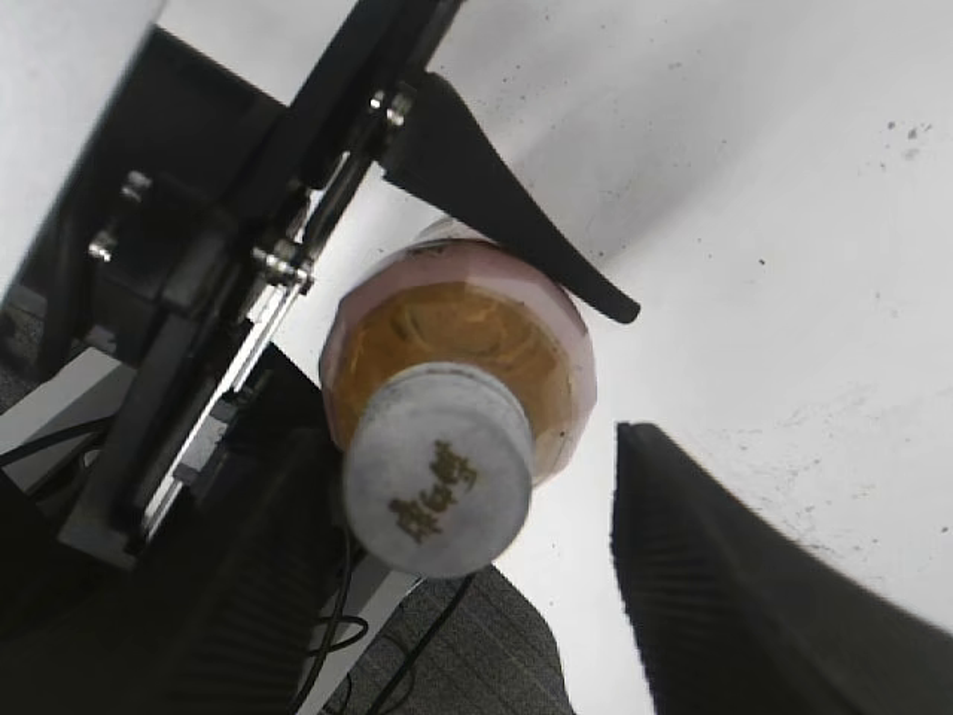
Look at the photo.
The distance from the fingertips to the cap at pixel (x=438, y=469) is 0.013 meters.
